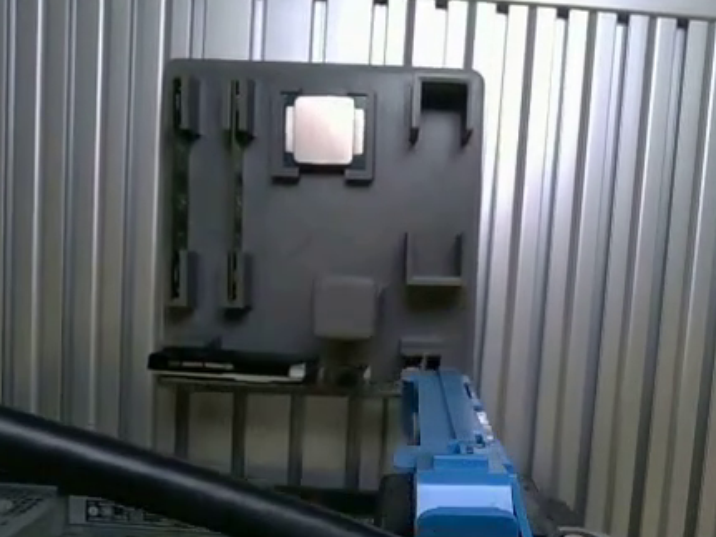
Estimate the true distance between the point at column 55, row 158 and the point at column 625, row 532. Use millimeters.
462 millimeters
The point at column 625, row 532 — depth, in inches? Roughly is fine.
17 inches
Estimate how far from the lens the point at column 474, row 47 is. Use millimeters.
439 millimeters
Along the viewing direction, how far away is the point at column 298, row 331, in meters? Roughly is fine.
0.43 meters
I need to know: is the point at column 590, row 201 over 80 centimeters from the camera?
no
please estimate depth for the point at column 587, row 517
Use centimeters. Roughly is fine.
43 centimeters
